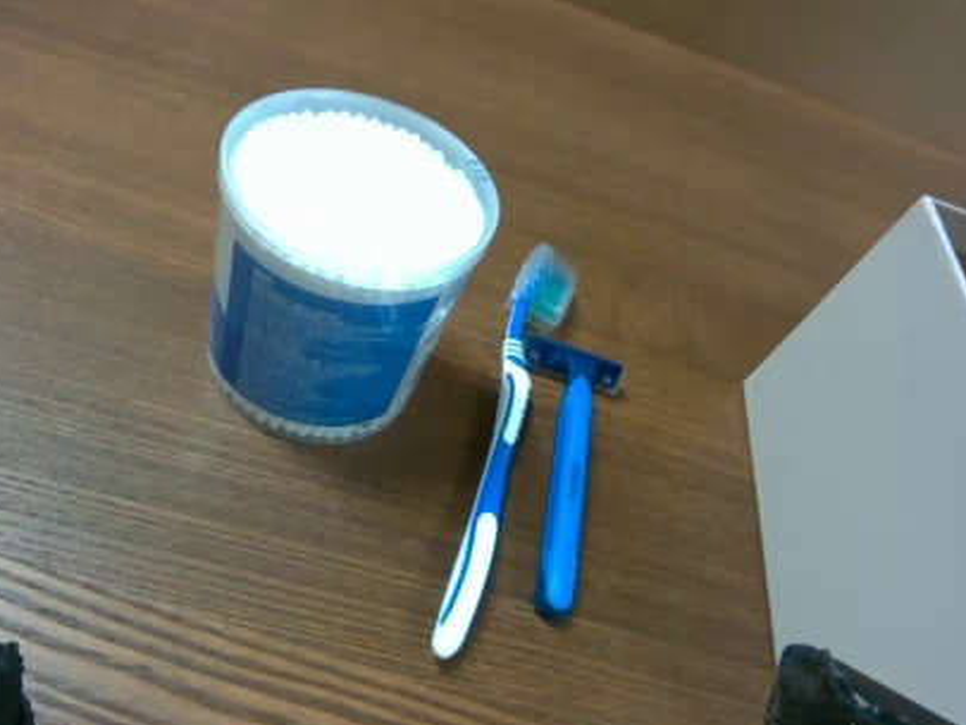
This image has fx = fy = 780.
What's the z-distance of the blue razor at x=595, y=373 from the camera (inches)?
Estimated at 12.1 inches.
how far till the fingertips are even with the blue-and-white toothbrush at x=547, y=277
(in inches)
Approximately 10.0 inches.
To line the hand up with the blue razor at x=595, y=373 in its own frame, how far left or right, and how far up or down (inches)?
To center the blue razor at x=595, y=373 on the tool axis, the gripper moves 3.0 inches to the right and 2.0 inches down.
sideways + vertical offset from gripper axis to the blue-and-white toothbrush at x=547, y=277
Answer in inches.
It's 2.4 inches to the right and 0.9 inches down.
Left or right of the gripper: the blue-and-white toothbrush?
I'm going with right.
